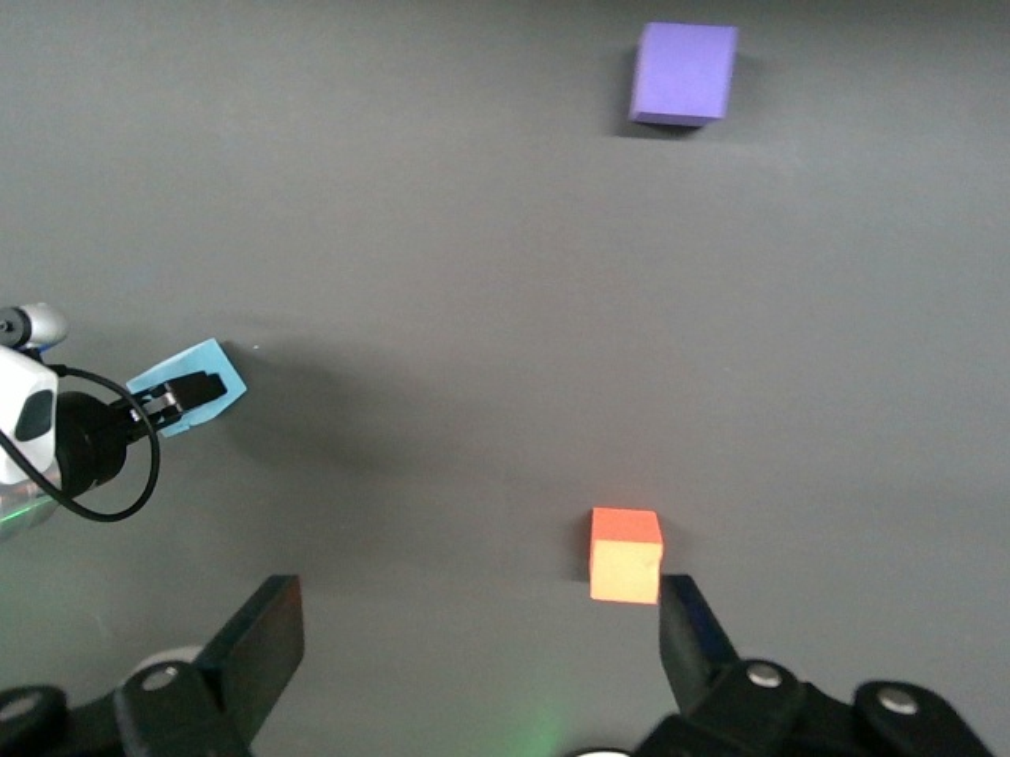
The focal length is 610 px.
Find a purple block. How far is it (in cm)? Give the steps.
Pixel: (684, 74)
Edges: (635, 69), (730, 80)
Span in the image = √((730 − 635)² + (80 − 69)²) = 96 px
Physical span ≈ 6.8 cm
Distance from the camera = focal length × physical span / span in the image = 610 × 6.8 / 96 = 43.2 cm
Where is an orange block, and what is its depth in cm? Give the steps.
Pixel: (625, 554)
Edges: (623, 602), (628, 507)
Span in the image = √((628 − 623)² + (602 − 507)²) = 95 px
Physical span ≈ 8.7 cm
Distance from the camera = focal length × physical span / span in the image = 610 × 8.7 / 95 = 55.9 cm
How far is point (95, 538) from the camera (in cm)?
67.1
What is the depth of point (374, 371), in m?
0.582
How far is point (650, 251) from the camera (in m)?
0.526
